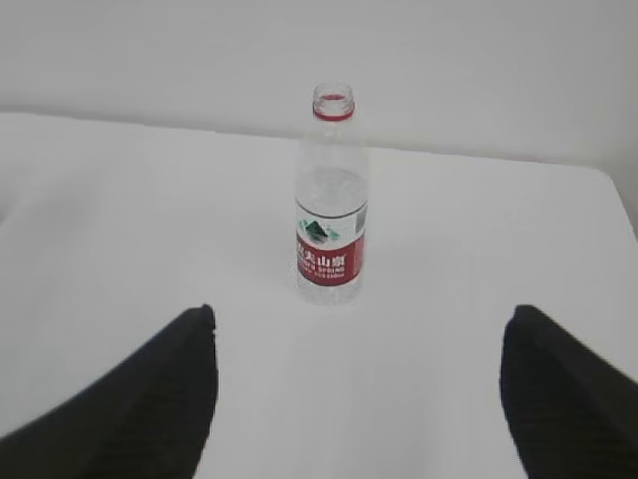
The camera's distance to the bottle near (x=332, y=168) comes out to 42.6cm.
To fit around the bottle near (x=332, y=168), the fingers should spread 5.8cm.
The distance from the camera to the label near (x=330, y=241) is 45.8cm.
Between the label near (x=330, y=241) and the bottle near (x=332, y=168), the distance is 6.7cm.
